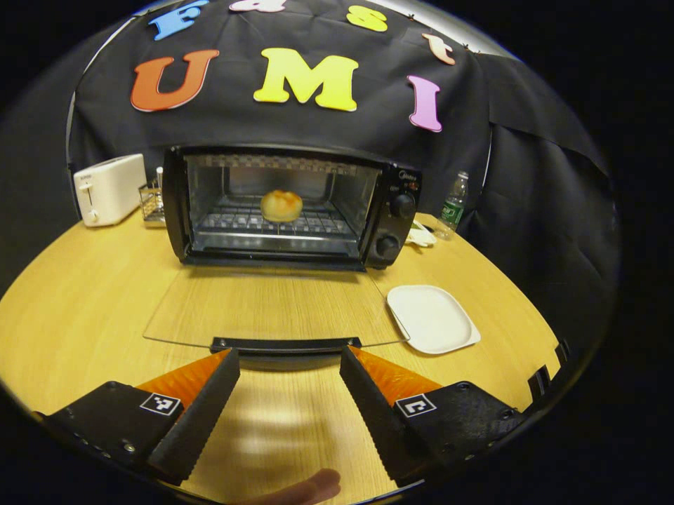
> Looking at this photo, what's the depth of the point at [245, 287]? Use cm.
approx. 25.8 cm
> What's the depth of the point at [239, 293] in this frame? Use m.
approx. 0.246 m
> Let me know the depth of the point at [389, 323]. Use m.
approx. 0.250 m
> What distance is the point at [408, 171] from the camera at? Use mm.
approx. 250 mm
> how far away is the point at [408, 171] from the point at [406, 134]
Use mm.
approx. 572 mm
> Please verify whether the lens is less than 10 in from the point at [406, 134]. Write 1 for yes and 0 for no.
0
